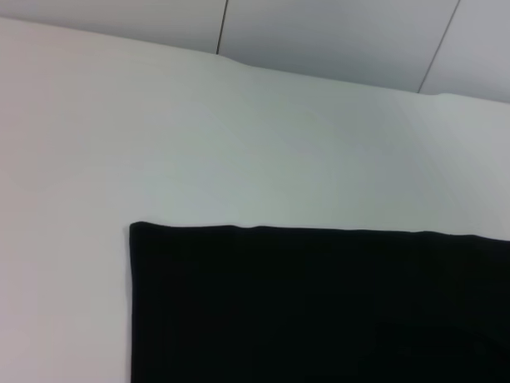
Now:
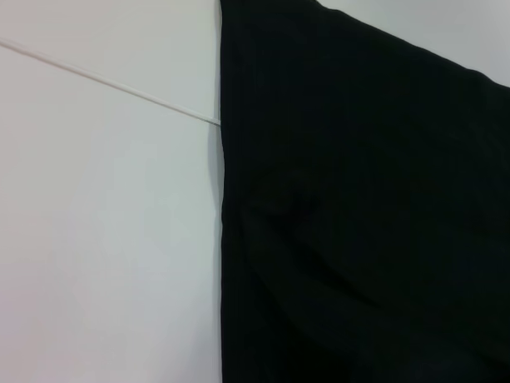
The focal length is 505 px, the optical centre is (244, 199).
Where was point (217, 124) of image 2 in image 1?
out of view
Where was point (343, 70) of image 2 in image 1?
[269, 288]
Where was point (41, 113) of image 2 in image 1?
out of view
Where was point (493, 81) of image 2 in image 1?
[448, 234]
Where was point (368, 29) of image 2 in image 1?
[294, 231]
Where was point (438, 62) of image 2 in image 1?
[378, 237]
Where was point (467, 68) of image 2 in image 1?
[414, 232]
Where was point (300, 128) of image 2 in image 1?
[224, 379]
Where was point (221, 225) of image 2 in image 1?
out of view
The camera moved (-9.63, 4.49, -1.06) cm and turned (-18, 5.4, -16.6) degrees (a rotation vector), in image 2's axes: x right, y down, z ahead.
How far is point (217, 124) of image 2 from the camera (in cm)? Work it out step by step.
Match in image 1: out of view, so can't triangulate
Depth: about 31.1 cm
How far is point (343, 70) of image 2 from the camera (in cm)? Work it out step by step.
Match in image 1: (269, 288)
Lens distortion: small
With the camera's turn undone = (269, 288) rotated by (18, -5.4, 16.6) degrees = (218, 127)
Disparity in x = 218 - 343 = -125 px
Pixels from centre = 218 - 244 = -26 px
Depth = (focal length * move right - pixels from centre * move ahead) / disparity = (505 * (-9.63) - (-26) * (-1.06)) / (-125) = (-4863.15 - 27.56) / (-125) = -4890.71 / (-125) = 39.1 cm
